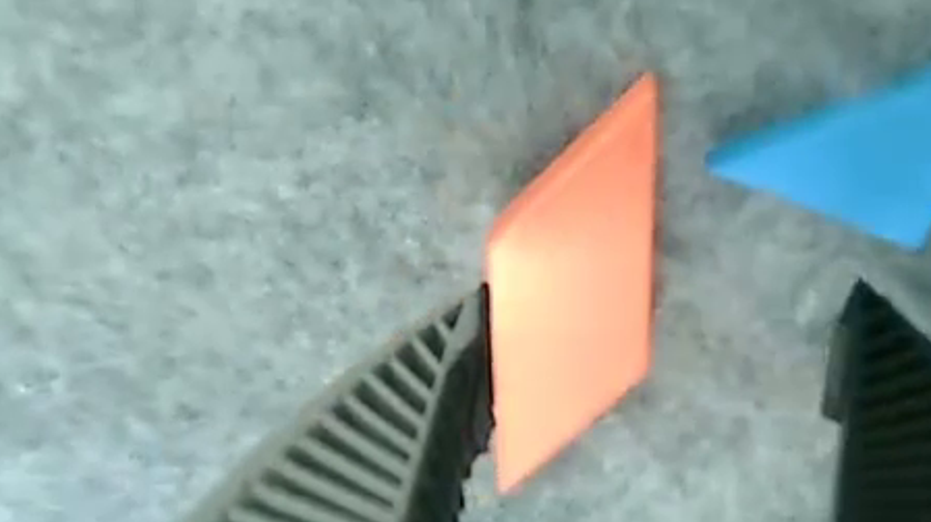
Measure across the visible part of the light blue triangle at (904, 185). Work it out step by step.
True size ≈ 2.3 cm
Opposite edges: (869, 93), (925, 240)
Apparent size = √((925 - 869)² + (240 - 93)²) = 157 px
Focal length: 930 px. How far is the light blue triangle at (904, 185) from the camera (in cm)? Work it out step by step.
Distance = focal length · true size / apparent size = 930 · 2.3 / 157 = 13.6 cm
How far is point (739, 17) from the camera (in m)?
0.134
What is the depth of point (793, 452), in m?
0.159
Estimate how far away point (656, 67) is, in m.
0.136
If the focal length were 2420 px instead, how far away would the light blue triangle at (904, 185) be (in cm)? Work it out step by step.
Distance = focal length · true size / apparent size = 2420 · 2.3 / 157 = 35.5 cm
